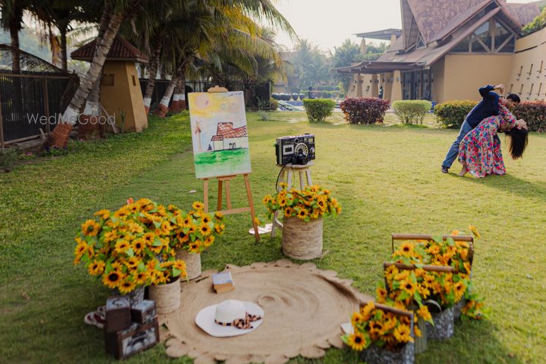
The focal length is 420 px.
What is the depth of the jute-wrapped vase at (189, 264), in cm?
345.1
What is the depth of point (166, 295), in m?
2.947
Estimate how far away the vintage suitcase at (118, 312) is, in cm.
247.1
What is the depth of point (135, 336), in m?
2.496
